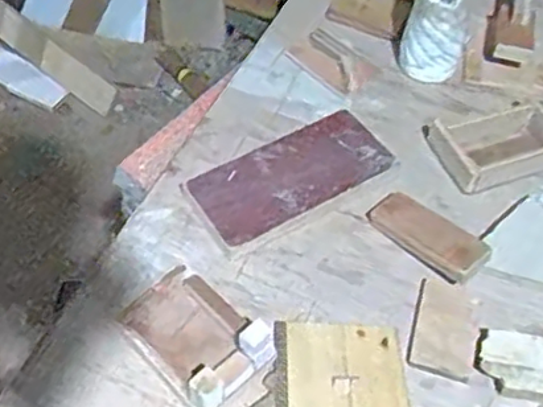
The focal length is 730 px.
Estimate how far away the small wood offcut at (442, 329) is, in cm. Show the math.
Edge pixels: (454, 285), (435, 374)
Real size ~ 7.6 cm
Size in the image = sqrt((454 - 435)**2 + (374 - 285)**2) = 91 px
Depth = focal length * real size / size in the image = 730 * 7.6 / 91 = 61.0 cm
